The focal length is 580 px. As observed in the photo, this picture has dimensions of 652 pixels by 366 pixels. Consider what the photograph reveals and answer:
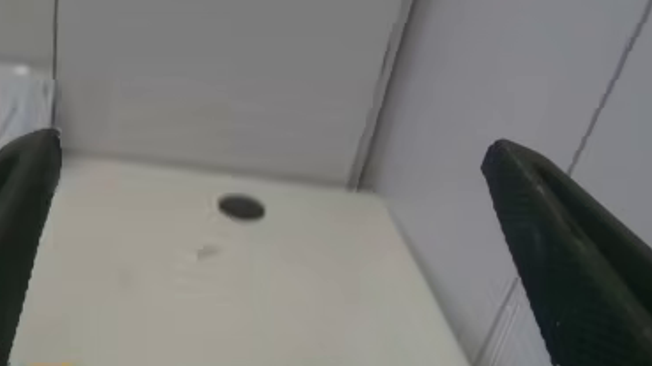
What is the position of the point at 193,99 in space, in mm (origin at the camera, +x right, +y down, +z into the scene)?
(-167, -104, 704)

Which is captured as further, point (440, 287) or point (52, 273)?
point (440, 287)

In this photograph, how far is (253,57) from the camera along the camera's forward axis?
69.7cm

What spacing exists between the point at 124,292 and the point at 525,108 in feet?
1.313

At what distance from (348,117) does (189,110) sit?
0.207 metres

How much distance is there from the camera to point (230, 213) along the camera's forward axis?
26.65 inches

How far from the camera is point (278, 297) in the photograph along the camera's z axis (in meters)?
0.564

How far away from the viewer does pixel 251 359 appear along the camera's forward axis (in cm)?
48.3

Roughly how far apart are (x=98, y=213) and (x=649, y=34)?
1.710 ft

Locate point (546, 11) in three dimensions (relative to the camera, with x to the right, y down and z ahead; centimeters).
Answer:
(18.8, -14.9, 53.4)

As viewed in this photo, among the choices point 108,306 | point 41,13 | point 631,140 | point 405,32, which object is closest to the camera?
point 631,140

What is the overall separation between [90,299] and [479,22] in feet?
1.554

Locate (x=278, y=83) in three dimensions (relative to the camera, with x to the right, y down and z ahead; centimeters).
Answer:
(-6.2, -12.4, 72.0)

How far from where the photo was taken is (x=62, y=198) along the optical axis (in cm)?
61.2

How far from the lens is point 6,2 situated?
1.976 ft

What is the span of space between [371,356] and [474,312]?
0.409 feet

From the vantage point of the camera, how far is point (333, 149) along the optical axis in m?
0.781

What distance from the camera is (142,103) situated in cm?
69.0

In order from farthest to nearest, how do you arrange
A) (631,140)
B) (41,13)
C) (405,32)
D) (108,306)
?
(405,32) > (41,13) > (108,306) > (631,140)

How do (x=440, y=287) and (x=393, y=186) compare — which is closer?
(x=440, y=287)

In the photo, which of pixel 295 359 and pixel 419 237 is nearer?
pixel 295 359

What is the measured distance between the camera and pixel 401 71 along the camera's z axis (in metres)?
0.761

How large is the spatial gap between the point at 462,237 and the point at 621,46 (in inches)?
9.40
